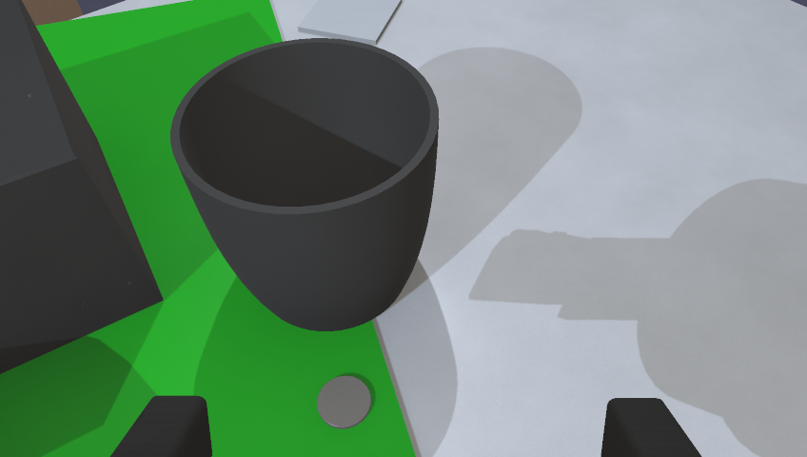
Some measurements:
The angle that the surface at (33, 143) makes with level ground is 0 deg.
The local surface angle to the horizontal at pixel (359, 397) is 0 deg.
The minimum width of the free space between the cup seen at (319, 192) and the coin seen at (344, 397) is 1.9 cm.
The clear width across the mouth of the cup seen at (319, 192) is 8.1 cm.
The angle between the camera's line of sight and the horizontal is 51 deg.
